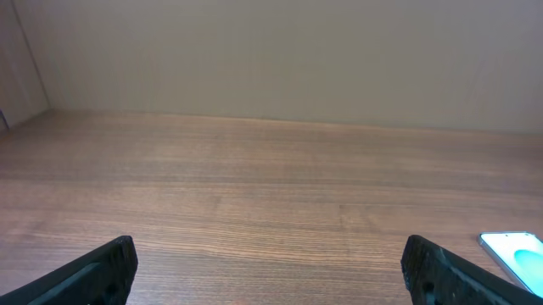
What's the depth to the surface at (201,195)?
38.9 cm
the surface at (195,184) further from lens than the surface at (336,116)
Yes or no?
No
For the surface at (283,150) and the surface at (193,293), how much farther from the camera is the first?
24.8 cm
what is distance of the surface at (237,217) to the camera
35.3 cm
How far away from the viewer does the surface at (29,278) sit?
26.8 cm
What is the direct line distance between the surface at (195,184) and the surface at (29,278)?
20.5 cm
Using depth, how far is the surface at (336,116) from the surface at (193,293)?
47.9 cm
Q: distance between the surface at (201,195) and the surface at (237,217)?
7.0 cm
